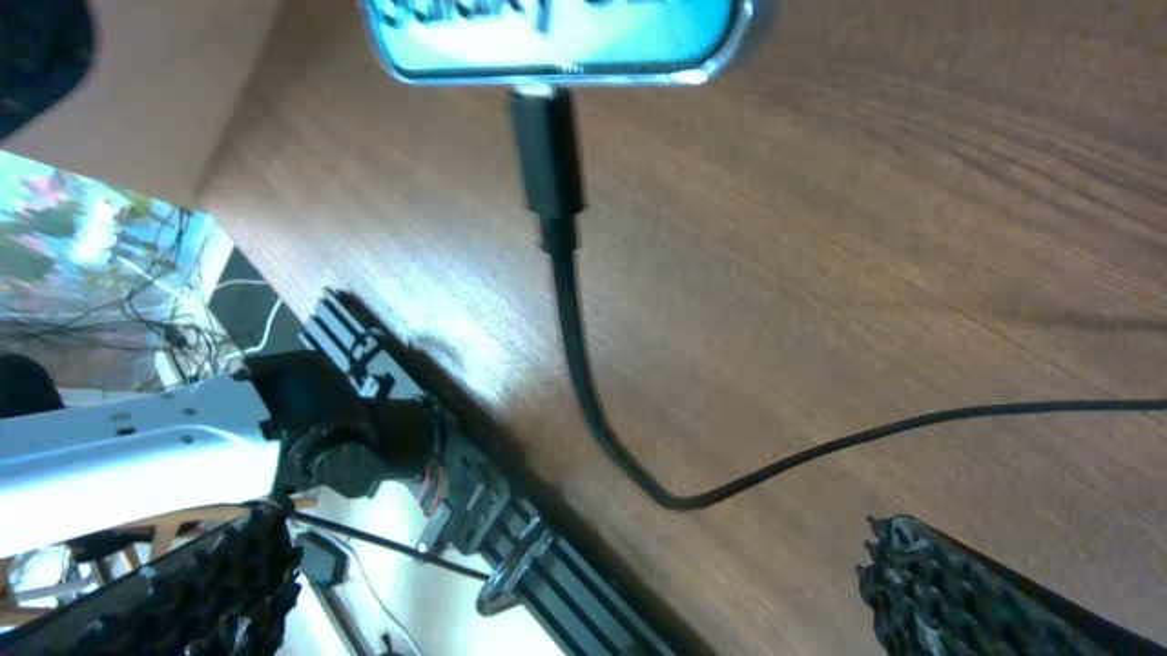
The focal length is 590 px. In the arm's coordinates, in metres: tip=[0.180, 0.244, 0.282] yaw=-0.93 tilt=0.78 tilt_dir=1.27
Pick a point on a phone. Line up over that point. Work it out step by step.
Phone: pixel (447, 42)
Spot straight below the gripper: (835, 465)
Error right in the picture ≈ -0.006 m
Error up in the picture ≈ 0.074 m
Picture right, in the arm's axes = (cos(yaw), sin(yaw)) = (cos(-0.93), sin(-0.93)) = (0.598, -0.802)
Picture up, in the arm's axes = (-sin(yaw), cos(yaw)) = (0.802, 0.598)
Move = error right × picture right + error up × picture up = -0.006 × (0.598, -0.802) + 0.074 × (0.802, 0.598) = (0.056, 0.049) m
Target = tip + move = (0.180, 0.244) + (0.056, 0.049) = (0.236, 0.293) m
Distance to move = √(0.056² + 0.049²) = 0.074 m
Already lined up (within 0.02 m)? 0.074 ≥ 0.02, so no
